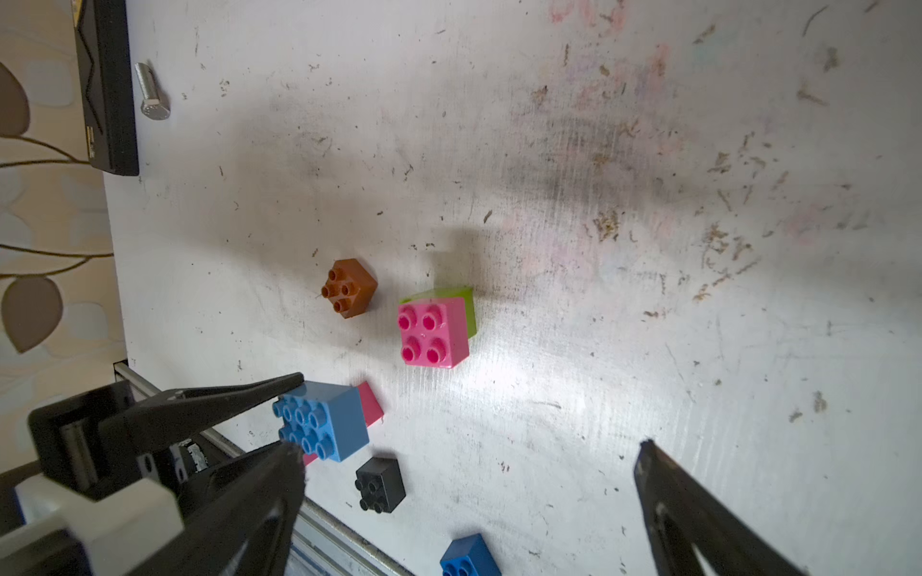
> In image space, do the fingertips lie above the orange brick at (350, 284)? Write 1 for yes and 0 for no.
0
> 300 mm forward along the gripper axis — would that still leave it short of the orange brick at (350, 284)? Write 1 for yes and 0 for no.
0
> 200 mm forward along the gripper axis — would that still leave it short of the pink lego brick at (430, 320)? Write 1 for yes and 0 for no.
0
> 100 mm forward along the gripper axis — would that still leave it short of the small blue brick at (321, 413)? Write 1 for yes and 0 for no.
0
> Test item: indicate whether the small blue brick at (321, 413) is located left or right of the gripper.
Left
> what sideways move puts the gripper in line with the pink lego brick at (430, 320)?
Left by 22 mm
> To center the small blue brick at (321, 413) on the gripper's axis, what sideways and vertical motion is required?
Left by 88 mm, down by 61 mm
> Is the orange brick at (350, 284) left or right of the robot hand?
Left
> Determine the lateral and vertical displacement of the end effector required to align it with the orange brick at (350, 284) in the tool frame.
Left by 92 mm, down by 23 mm
